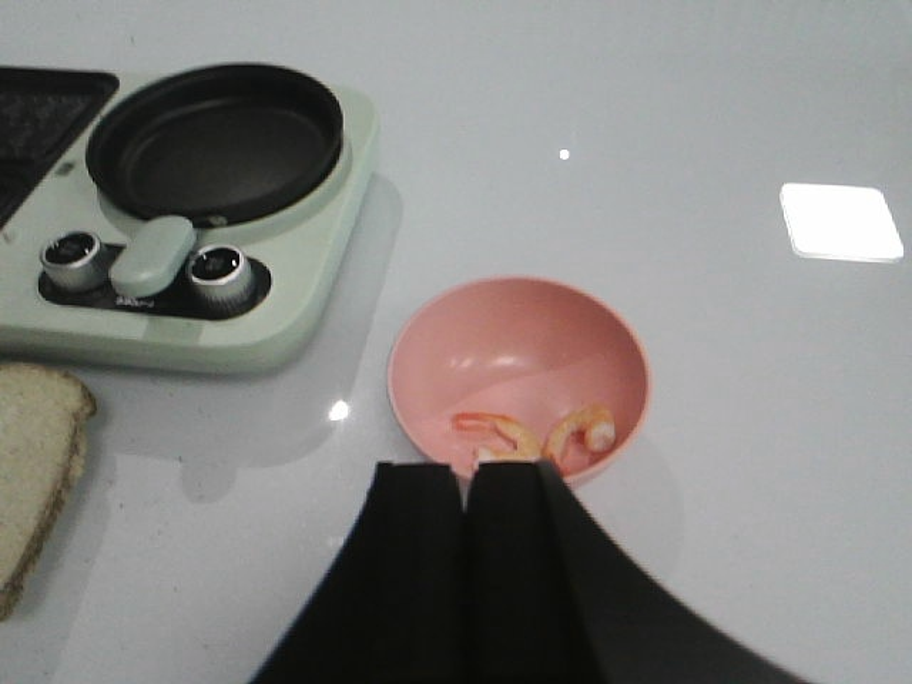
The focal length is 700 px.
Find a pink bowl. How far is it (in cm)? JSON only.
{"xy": [530, 349], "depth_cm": 40.9}
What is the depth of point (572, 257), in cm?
48.3
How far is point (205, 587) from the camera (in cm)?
34.6
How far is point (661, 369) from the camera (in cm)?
42.0
